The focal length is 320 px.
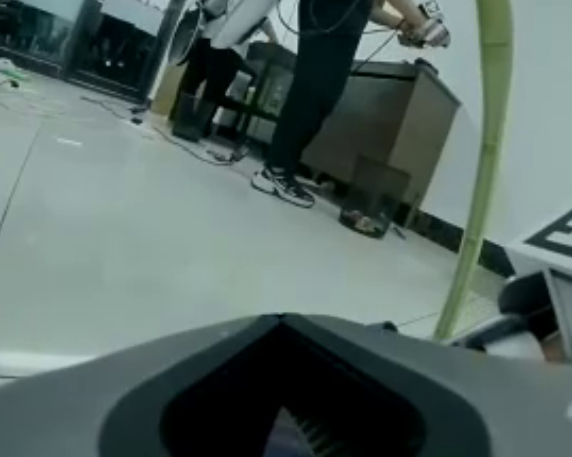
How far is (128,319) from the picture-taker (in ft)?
1.007

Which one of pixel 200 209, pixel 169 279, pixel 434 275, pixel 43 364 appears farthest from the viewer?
pixel 434 275

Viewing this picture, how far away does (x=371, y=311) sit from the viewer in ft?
1.823

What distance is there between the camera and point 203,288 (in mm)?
425

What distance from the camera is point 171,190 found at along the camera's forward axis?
2.487 ft

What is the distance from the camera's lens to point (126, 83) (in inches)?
107.32

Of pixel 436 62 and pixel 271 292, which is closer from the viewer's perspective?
pixel 271 292

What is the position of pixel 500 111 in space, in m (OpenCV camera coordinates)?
(0.147, -0.073, 0.185)

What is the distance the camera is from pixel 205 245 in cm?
55.7

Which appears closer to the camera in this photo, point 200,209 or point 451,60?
point 200,209

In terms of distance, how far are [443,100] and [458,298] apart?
58.94 inches

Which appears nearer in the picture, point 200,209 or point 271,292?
point 271,292

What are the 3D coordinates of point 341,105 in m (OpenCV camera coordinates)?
(0.287, -0.616, 1.526)

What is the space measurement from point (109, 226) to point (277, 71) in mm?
1955

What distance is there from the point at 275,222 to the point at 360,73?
1.022 metres

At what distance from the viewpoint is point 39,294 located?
271mm

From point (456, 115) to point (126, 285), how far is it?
1.723 m

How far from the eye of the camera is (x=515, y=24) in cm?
125.3

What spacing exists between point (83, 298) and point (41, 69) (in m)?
3.107

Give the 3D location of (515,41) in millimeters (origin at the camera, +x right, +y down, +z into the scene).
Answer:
(1200, -898, 1266)

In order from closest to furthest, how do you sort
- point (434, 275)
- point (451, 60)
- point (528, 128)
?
point (434, 275) < point (528, 128) < point (451, 60)

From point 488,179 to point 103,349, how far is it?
1.099ft

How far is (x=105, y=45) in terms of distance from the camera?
244.0cm
